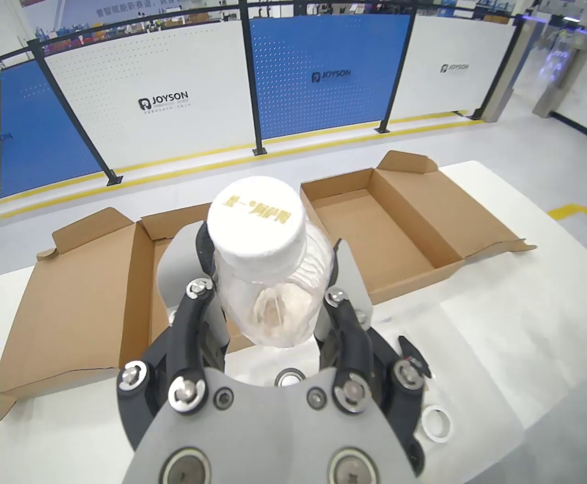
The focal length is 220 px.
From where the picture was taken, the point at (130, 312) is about 0.37 m away.
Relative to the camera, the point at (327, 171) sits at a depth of 2.10 m.
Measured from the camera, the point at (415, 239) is 0.50 m away.
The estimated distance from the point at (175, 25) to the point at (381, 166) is 1.95 m.
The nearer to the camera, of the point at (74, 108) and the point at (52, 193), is the point at (74, 108).
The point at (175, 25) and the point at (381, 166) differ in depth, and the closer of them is the point at (381, 166).
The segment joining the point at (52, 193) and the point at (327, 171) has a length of 2.73 m.
